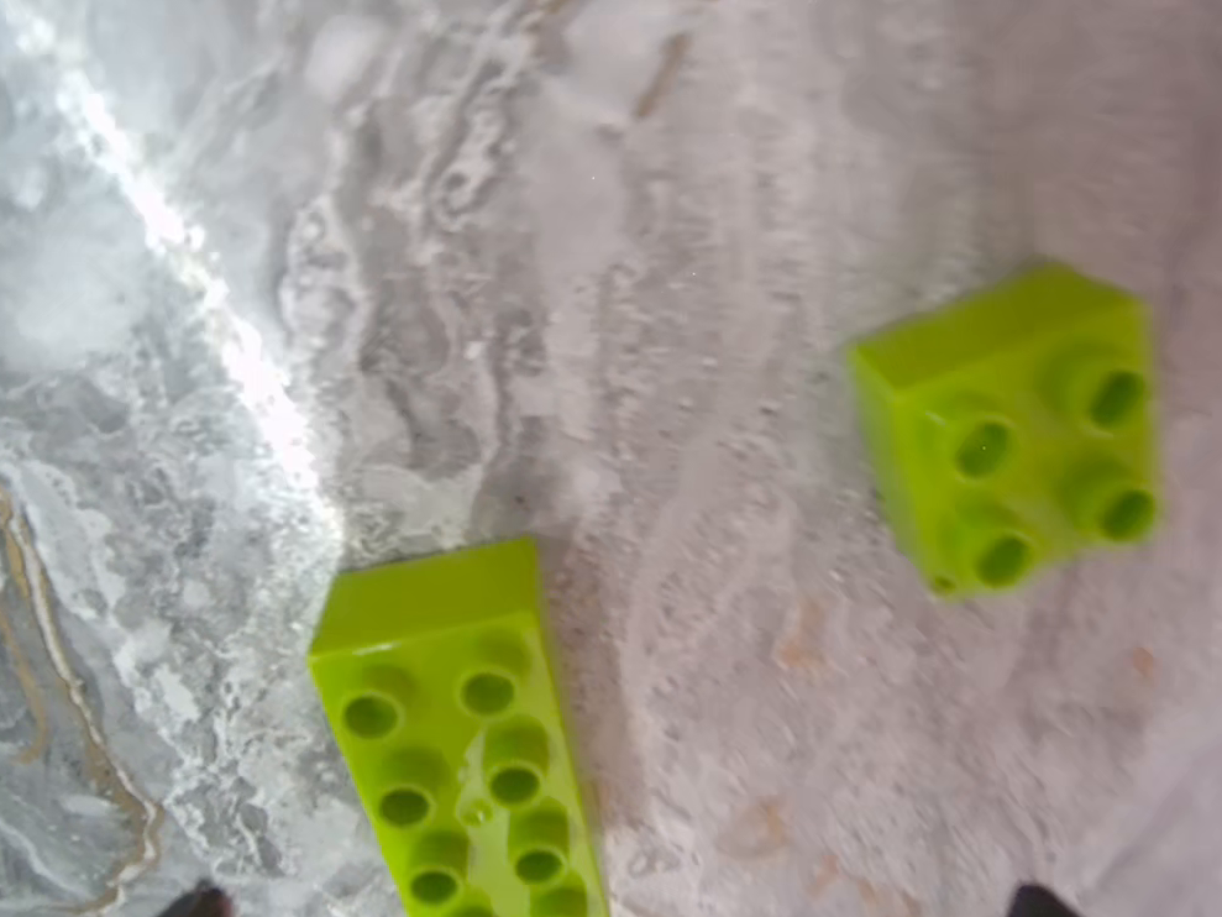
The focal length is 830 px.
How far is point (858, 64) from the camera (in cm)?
10.4
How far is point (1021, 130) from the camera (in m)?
0.109
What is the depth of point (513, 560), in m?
0.125
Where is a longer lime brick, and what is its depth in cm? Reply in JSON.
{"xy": [430, 651], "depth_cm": 11.3}
